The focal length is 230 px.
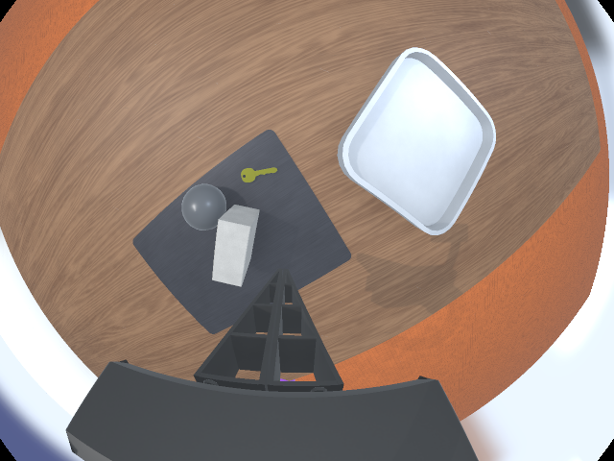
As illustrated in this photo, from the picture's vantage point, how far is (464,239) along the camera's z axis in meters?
0.342

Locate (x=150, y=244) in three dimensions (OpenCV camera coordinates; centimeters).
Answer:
(-24.1, 2.1, 29.8)

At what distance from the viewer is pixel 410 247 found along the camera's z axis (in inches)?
13.21

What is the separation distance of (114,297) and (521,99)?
0.897m

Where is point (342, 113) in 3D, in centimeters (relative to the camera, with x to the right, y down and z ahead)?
(4.5, -15.0, 26.9)

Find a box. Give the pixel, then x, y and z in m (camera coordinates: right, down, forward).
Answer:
(234, 244), at (-0.074, 0.014, 0.228)

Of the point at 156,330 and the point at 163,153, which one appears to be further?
the point at 156,330

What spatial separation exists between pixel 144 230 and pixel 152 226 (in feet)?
0.060

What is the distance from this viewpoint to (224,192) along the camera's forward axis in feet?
0.939

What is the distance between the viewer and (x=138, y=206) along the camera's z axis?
0.281 meters

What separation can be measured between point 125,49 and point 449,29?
0.525 metres

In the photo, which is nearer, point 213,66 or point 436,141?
point 213,66

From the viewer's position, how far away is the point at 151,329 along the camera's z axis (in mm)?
350

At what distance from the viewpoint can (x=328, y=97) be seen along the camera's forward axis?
0.261 metres

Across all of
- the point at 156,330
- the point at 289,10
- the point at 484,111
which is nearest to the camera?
the point at 289,10

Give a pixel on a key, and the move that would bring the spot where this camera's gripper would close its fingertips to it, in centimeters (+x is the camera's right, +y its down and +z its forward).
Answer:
[253, 174], offset (-4.9, -10.3, 11.0)

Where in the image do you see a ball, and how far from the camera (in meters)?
[203, 206], 0.236 meters

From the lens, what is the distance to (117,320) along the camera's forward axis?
340mm

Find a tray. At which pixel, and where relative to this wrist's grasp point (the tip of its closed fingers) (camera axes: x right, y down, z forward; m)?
[419, 142], offset (0.177, -0.157, 0.115)

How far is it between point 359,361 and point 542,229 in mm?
1852

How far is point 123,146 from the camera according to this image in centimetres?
25.1
